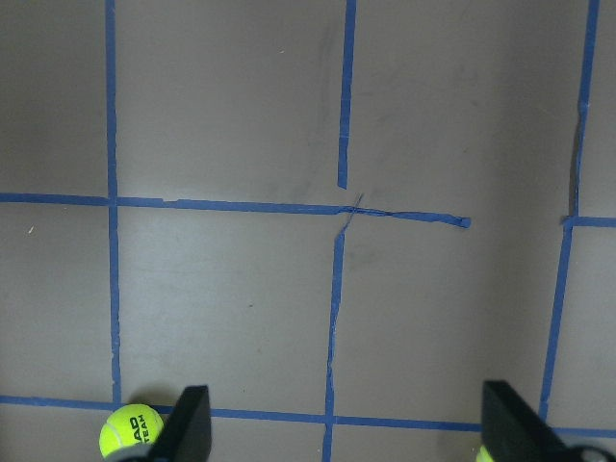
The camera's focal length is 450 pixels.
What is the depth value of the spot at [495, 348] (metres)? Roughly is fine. 0.49 metres
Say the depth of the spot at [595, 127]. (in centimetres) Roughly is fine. 45 centimetres
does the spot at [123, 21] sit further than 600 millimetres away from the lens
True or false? False
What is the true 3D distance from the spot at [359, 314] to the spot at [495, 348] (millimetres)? 153 millimetres
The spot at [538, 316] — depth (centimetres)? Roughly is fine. 48 centimetres
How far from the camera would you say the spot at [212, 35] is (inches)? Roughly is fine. 18 inches
